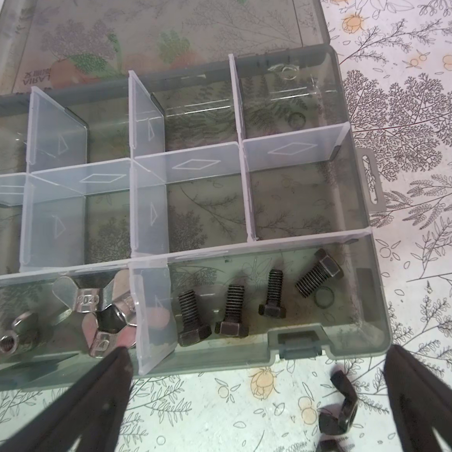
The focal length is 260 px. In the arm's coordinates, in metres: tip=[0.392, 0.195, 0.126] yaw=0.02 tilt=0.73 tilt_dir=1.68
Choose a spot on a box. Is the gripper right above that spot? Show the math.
Box: pixel (361, 213)
Spot straight below the gripper: (267, 322)
Error right in the image ~ 0.063 m
Error up in the image ~ 0.068 m
Image right, in the arm's axes = (cos(yaw), sin(yaw)) = (cos(0.02), sin(0.02)) = (1.000, 0.020)
Image up, in the arm's axes = (-sin(yaw), cos(yaw)) = (-0.020, 1.000)
Move = error right * image right + error up * image up = 0.063 * (1.000, 0.020) + 0.068 * (-0.020, 1.000) = (0.062, 0.069) m
Goal = tip + move = (0.392, 0.195) + (0.062, 0.069) = (0.454, 0.264) m
Distance to move = sqrt(0.062**2 + 0.069**2) = 0.093 m
Lined up (within 0.02 m)? 0.093 >= 0.02, so no
